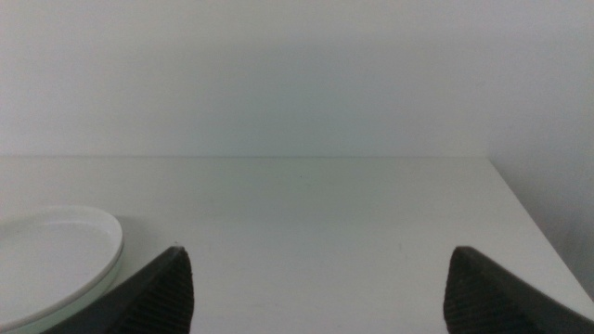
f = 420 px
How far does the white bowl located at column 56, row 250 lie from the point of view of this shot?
44.8 cm
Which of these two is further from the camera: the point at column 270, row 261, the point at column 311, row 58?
the point at column 311, row 58
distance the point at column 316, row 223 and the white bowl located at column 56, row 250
28.2 cm
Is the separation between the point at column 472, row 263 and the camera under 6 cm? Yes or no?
no
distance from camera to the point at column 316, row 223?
48.4 cm
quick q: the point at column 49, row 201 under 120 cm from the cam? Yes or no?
yes
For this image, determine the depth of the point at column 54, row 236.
47.4 cm
